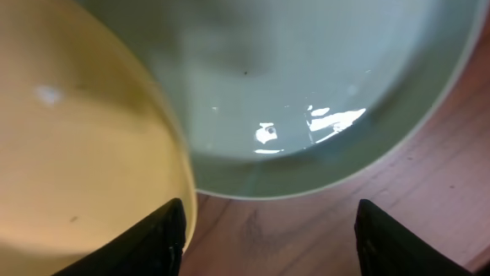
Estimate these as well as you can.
L/R of the plate seen at (70, 66) w.r.t. gripper:
Left
approach-axis distance from the jaw tips to the plate seen at (70, 66):
0.056 m
